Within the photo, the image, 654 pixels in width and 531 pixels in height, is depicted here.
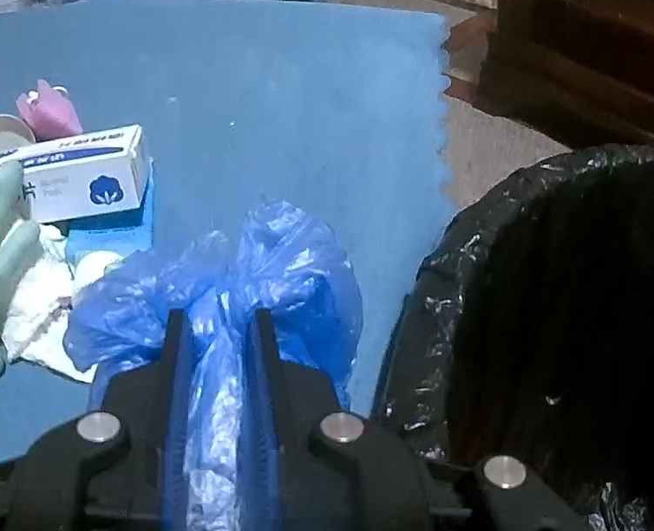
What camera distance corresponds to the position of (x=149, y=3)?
514 mm

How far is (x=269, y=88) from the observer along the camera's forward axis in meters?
0.385

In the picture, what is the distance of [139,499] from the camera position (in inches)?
2.60

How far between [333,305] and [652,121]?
46.92 inches

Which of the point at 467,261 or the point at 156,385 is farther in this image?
the point at 467,261

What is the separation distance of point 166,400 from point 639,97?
123.7 cm

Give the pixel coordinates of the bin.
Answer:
(650,367)

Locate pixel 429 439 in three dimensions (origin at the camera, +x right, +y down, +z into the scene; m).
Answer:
(0.035, 0.056, 0.164)

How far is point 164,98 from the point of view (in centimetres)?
38.0

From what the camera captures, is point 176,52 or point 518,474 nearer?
point 518,474

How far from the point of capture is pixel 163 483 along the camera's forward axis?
0.229 feet

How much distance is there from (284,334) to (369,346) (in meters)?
0.105

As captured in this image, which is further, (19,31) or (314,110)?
(19,31)

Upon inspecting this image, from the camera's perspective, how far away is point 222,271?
0.435 ft

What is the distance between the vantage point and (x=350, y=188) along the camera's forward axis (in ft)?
1.006

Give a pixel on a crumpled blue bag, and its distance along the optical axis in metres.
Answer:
(217,289), 0.128 metres

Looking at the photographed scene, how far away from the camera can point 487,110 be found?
1.327 m

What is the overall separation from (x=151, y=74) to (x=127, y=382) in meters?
0.382

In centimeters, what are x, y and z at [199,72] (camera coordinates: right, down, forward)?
(-10.2, -15.8, 40.7)
